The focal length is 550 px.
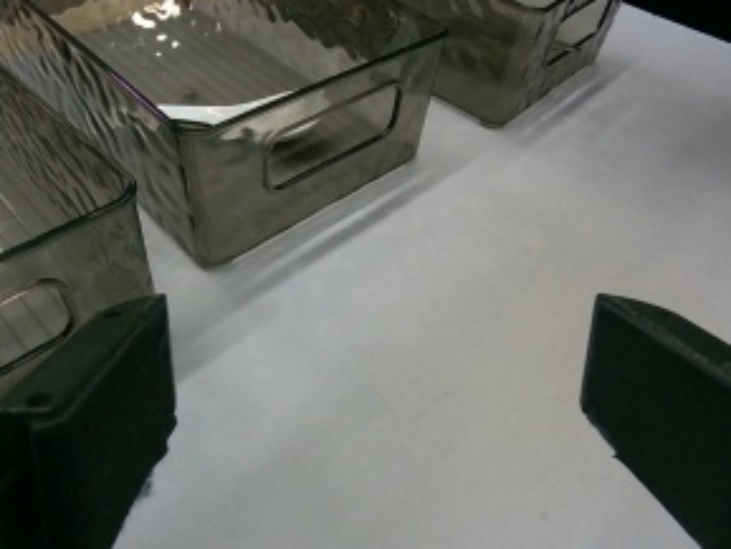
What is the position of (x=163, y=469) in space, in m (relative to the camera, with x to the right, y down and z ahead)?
(-0.072, 0.070, 0.191)

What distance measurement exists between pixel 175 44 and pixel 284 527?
337 millimetres

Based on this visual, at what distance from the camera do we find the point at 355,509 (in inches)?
7.48

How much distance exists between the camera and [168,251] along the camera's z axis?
0.259 meters

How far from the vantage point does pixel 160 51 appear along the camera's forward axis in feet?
1.230

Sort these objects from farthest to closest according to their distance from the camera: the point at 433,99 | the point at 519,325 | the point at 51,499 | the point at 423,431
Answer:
the point at 433,99
the point at 519,325
the point at 423,431
the point at 51,499

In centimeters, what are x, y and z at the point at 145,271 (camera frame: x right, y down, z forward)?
(-8.2, -0.1, 20.0)

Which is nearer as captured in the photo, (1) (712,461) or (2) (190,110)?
(1) (712,461)

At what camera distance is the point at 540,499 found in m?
0.201

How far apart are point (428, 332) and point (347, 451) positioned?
67 millimetres

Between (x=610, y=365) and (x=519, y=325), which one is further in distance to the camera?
(x=519, y=325)

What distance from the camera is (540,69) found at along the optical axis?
350 millimetres

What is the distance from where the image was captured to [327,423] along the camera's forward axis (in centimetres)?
21.0

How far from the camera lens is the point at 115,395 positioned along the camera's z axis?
0.237ft

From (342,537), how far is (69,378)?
0.142 metres

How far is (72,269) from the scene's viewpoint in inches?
6.72

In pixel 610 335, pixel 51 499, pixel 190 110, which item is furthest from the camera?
pixel 190 110

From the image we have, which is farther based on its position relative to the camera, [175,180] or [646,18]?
[646,18]

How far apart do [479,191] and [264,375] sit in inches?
6.55

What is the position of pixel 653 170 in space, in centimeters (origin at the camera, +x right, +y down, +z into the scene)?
(17.7, -6.4, 34.8)

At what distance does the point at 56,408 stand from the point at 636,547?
20.2 cm

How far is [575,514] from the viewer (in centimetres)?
19.9

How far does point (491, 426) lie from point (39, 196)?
0.794 feet
